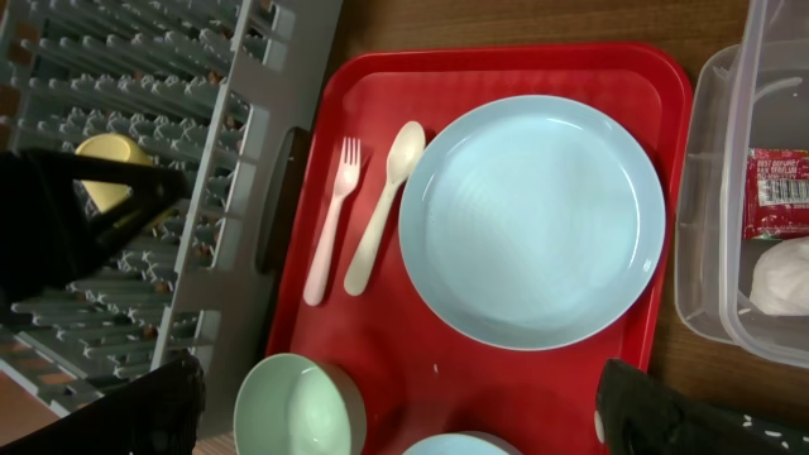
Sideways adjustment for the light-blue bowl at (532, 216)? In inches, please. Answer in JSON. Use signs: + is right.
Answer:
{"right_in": 3.8}
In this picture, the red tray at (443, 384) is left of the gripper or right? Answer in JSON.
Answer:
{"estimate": "right"}
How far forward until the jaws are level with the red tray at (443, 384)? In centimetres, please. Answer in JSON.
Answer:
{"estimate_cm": 16.8}
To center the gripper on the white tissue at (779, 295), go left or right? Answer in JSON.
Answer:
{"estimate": "right"}
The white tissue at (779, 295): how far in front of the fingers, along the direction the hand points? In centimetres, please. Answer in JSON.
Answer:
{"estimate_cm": 11.4}
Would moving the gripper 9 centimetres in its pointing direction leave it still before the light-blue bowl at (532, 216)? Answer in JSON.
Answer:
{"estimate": true}
